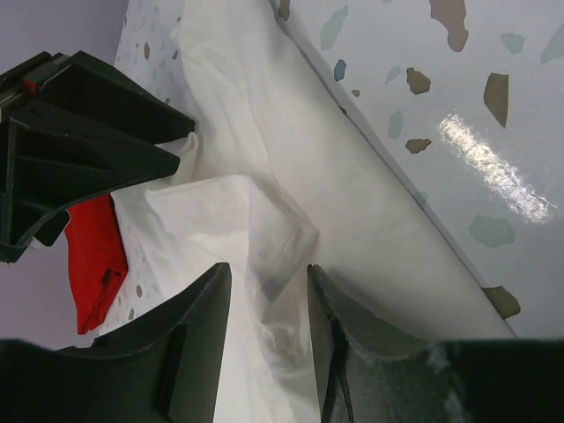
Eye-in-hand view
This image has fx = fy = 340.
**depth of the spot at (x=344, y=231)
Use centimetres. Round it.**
The spot at (x=344, y=231) sits about 14 cm away.

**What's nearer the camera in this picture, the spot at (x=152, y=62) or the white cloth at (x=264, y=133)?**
The white cloth at (x=264, y=133) is the nearer one.

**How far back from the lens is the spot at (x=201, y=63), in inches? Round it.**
Roughly 9 in.

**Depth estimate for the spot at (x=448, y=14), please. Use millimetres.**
The depth is 124 mm.

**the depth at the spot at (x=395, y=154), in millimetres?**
That's 143 mm.

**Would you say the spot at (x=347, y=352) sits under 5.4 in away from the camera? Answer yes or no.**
yes

